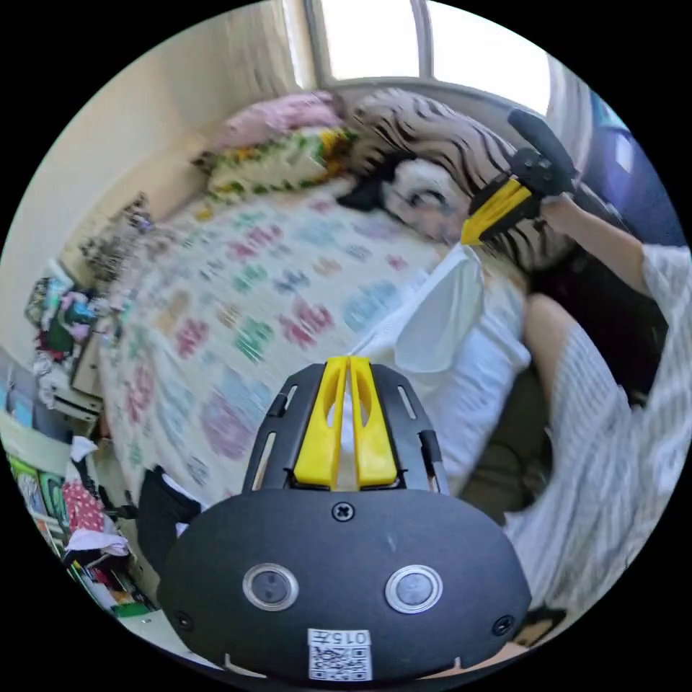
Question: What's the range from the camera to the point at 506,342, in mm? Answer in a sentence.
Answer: Seen from the camera, the point at 506,342 lies at a depth of 406 mm.

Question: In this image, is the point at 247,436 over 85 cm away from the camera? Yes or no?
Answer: No.

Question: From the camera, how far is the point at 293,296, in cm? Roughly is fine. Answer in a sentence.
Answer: From the viewpoint of this photo, the point at 293,296 is 49 cm away.

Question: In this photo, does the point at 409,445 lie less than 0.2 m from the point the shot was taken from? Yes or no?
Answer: Yes.

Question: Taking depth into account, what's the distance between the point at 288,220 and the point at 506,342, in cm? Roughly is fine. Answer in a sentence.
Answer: The vector from the point at 288,220 to the point at 506,342 has a length of 82 cm.

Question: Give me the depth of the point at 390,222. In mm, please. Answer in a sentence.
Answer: In this image, the depth of the point at 390,222 is roughly 595 mm.

